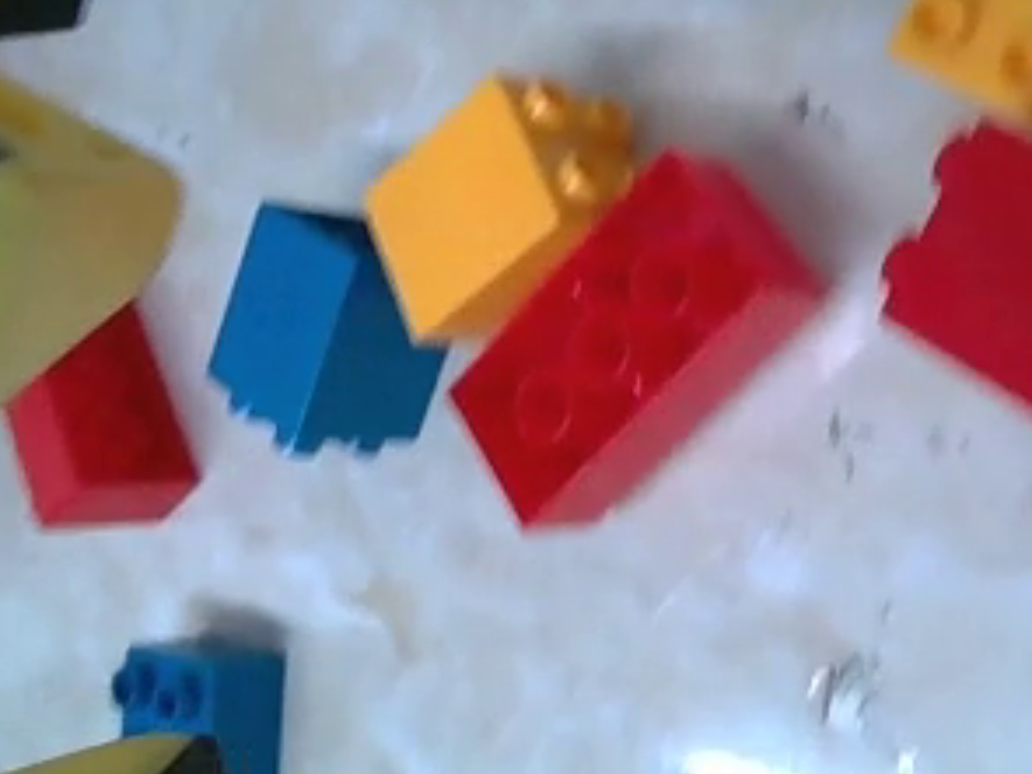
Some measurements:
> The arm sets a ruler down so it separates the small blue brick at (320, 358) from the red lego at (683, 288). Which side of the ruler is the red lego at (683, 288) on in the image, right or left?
Right.
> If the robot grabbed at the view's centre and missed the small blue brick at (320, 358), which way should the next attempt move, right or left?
Left.
